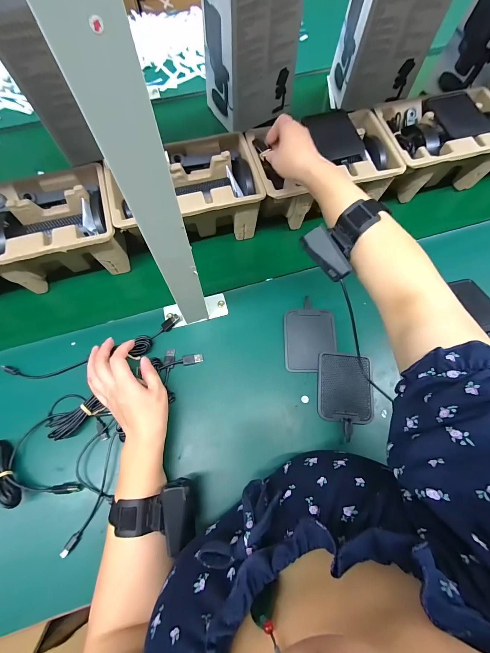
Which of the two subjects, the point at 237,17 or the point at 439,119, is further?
the point at 439,119

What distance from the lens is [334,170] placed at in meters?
0.349

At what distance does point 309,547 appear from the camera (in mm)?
199

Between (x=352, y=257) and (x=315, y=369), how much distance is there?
0.171 meters

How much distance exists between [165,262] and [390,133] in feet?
1.458

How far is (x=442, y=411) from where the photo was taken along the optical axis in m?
0.207

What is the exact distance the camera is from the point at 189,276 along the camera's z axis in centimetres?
32.8

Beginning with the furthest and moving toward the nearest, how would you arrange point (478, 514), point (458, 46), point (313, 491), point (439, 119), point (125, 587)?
point (458, 46)
point (439, 119)
point (125, 587)
point (313, 491)
point (478, 514)

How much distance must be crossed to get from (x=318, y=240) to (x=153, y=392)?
27.7 centimetres

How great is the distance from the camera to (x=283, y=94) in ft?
1.955

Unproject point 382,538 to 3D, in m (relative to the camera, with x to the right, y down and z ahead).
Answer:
(0.080, 0.123, 0.165)

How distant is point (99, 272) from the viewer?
509 millimetres

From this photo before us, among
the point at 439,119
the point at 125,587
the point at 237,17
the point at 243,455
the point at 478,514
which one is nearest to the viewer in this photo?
the point at 478,514

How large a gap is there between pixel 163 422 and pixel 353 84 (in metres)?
0.739

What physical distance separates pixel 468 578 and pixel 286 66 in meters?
0.746

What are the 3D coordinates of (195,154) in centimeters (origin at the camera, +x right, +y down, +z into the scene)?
(-8.3, -28.6, 47.3)

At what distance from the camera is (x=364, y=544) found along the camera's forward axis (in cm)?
16.8

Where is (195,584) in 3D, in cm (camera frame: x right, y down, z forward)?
(-3.9, 20.4, 22.4)

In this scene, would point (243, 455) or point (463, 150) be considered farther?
point (463, 150)

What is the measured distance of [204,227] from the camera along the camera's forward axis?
19.61 inches

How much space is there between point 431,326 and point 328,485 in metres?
0.180

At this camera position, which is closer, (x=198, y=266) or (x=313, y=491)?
(x=313, y=491)

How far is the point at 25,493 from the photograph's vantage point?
1.221 feet
